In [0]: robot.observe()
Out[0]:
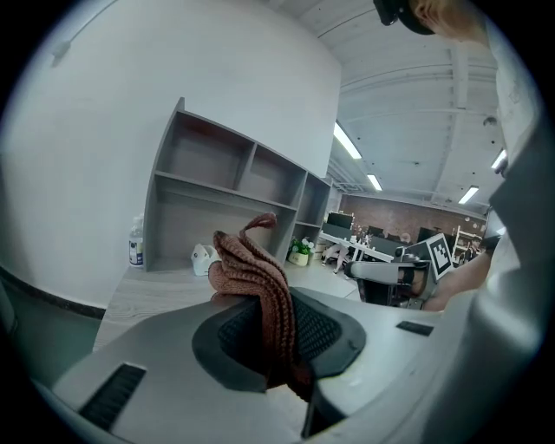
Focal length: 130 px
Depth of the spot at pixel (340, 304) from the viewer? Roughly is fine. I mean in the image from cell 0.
Approximately 0.07 meters
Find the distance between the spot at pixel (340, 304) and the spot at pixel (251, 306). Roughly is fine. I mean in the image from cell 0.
Approximately 0.06 meters
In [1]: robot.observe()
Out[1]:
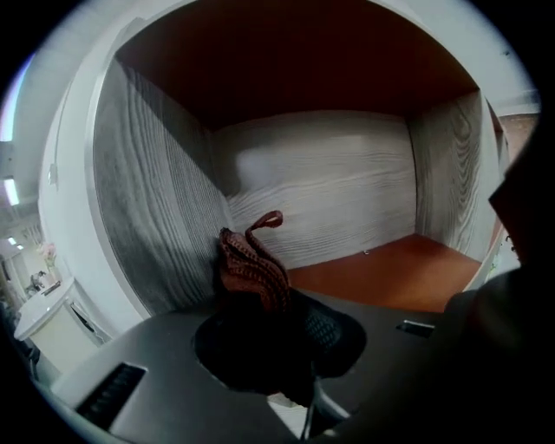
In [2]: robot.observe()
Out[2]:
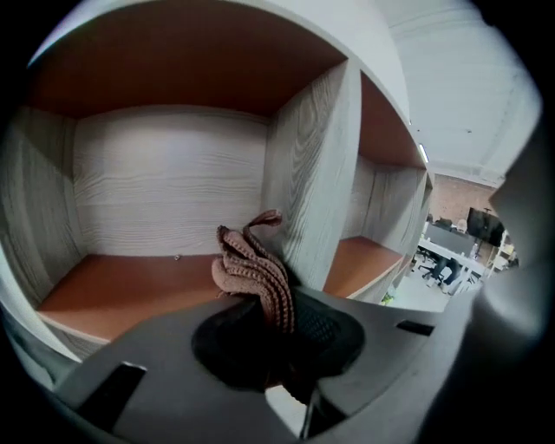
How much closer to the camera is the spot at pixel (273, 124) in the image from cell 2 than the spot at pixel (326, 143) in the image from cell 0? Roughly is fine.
0.78 meters
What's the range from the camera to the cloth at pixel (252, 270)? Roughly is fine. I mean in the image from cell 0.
Approximately 0.09 meters
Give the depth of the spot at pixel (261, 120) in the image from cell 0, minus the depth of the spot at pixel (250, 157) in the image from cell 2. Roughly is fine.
0.44 meters
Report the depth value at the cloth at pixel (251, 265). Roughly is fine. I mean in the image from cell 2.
Approximately 0.09 meters
